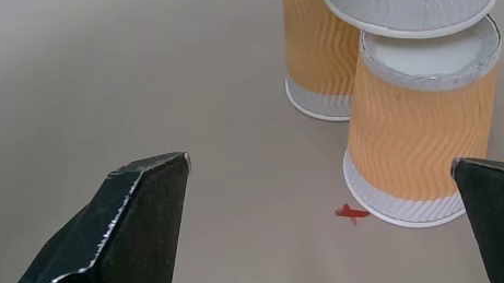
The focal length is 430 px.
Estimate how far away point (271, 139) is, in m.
0.26
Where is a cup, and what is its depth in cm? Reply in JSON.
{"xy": [424, 92], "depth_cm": 15.6}
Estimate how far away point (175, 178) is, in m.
0.09
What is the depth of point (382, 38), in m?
0.17
